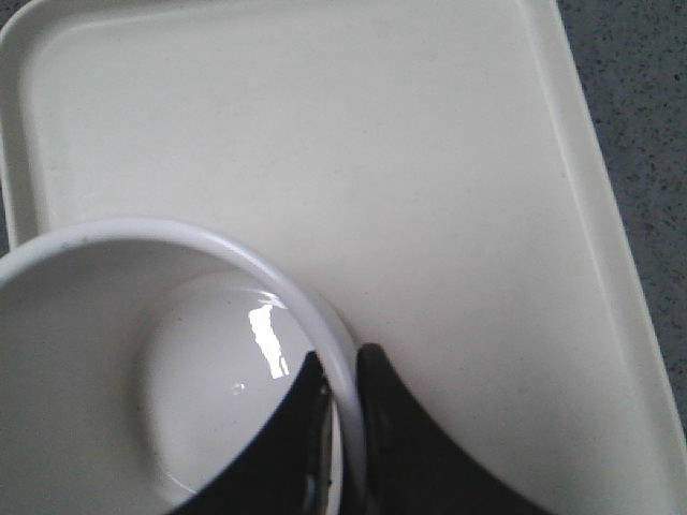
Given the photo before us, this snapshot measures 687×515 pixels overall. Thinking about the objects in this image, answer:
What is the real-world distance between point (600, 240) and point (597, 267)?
0.035 feet

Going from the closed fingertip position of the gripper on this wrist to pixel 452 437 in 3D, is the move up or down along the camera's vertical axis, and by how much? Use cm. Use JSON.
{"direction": "down", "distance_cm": 4.0}

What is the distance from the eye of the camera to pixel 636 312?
0.20 m

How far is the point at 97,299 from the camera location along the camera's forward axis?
143mm

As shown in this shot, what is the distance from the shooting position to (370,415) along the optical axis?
87mm

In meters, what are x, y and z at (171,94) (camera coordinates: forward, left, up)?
(0.208, 0.066, 0.059)

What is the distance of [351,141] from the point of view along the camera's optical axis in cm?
21.2

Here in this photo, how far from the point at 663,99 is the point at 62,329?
0.804 ft

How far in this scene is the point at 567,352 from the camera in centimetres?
20.7

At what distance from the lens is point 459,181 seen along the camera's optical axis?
214 mm

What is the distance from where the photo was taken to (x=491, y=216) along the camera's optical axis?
0.21 meters

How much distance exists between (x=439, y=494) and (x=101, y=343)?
12.2 centimetres

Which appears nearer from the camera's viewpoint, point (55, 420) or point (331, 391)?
point (331, 391)

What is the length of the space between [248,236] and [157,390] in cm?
6.3

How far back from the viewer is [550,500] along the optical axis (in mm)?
199

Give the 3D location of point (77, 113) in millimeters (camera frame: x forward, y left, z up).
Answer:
(203, 100, 50)

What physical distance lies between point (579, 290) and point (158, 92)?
183 millimetres

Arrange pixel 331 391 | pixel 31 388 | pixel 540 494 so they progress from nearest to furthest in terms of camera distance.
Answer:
pixel 331 391, pixel 31 388, pixel 540 494

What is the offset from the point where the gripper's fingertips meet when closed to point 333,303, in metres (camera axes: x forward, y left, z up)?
(0.086, 0.006, 0.010)

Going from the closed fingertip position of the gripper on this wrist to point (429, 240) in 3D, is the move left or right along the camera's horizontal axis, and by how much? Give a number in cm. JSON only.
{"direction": "right", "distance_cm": 3.3}

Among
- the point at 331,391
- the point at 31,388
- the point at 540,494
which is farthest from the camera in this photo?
the point at 540,494

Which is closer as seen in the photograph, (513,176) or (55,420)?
(55,420)

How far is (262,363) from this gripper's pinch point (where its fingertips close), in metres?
0.07

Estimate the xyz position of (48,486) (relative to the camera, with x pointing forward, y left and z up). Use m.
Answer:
(0.134, 0.073, -0.061)

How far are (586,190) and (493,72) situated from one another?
62mm

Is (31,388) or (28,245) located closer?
(28,245)

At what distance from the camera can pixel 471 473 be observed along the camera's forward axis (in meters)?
0.07
